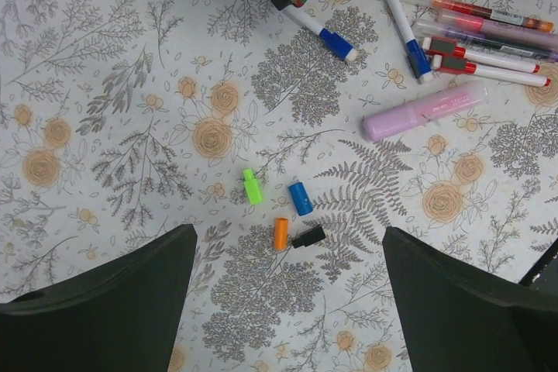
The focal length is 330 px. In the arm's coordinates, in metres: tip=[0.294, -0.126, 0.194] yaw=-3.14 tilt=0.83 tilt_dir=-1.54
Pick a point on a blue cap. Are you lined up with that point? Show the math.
Blue cap: pixel (297, 190)
Spot straight below the gripper: (297, 201)
Gap right in the image ≈ -0.001 m
Gap up in the image ≈ 0.011 m
Image right, in the arm's axes = (cos(yaw), sin(yaw)) = (cos(-3.14), sin(-3.14)) = (-1.000, -0.002)
Image up, in the arm's axes = (-sin(yaw), cos(yaw)) = (0.002, -1.000)
Move = gap right × image right + gap up × image up = -0.001 × (-1.000, -0.002) + 0.011 × (0.002, -1.000) = (0.001, -0.011) m
Goal = tip + move = (0.294, -0.126) + (0.001, -0.011) = (0.295, -0.137) m
Distance to move = √(0.001² + (-0.011)²) = 0.011 m
Lined up (within 0.02 m)? 0.011 < 0.02, so yes
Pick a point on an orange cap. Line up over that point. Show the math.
Orange cap: pixel (280, 221)
Spot straight below the gripper: (297, 201)
Gap right in the image ≈ -0.017 m
Gap up in the image ≈ -0.019 m
Image right, in the arm's axes = (cos(yaw), sin(yaw)) = (cos(-3.14), sin(-3.14)) = (-1.000, -0.002)
Image up, in the arm's axes = (-sin(yaw), cos(yaw)) = (0.002, -1.000)
Move = gap right × image right + gap up × image up = -0.017 × (-1.000, -0.002) + (-0.019) × (0.002, -1.000) = (0.017, 0.019) m
Goal = tip + move = (0.294, -0.126) + (0.017, 0.019) = (0.311, -0.107) m
Distance to move = √(0.017² + 0.019²) = 0.025 m
Lined up before the move (within 0.02 m)? 0.025 ≥ 0.02, so no
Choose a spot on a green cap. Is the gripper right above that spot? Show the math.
Green cap: pixel (251, 185)
Spot straight below the gripper: (297, 201)
Gap right in the image ≈ -0.045 m
Gap up in the image ≈ 0.015 m
Image right, in the arm's axes = (cos(yaw), sin(yaw)) = (cos(-3.14), sin(-3.14)) = (-1.000, -0.002)
Image up, in the arm's axes = (-sin(yaw), cos(yaw)) = (0.002, -1.000)
Move = gap right × image right + gap up × image up = -0.045 × (-1.000, -0.002) + 0.015 × (0.002, -1.000) = (0.045, -0.015) m
Goal = tip + move = (0.294, -0.126) + (0.045, -0.015) = (0.339, -0.141) m
Distance to move = √(0.045² + (-0.015)²) = 0.047 m
Lined up (within 0.02 m)? 0.047 ≥ 0.02, so no
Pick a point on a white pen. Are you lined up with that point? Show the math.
White pen: pixel (452, 65)
Spot straight below the gripper: (297, 201)
Gap right in the image ≈ 0.143 m
Gap up in the image ≈ 0.129 m
Image right, in the arm's axes = (cos(yaw), sin(yaw)) = (cos(-3.14), sin(-3.14)) = (-1.000, -0.002)
Image up, in the arm's axes = (-sin(yaw), cos(yaw)) = (0.002, -1.000)
Move = gap right × image right + gap up × image up = 0.143 × (-1.000, -0.002) + 0.129 × (0.002, -1.000) = (-0.143, -0.129) m
Goal = tip + move = (0.294, -0.126) + (-0.143, -0.129) = (0.151, -0.255) m
Distance to move = √((-0.143)² + (-0.129)²) = 0.193 m
Lined up (within 0.02 m)? 0.193 ≥ 0.02, so no
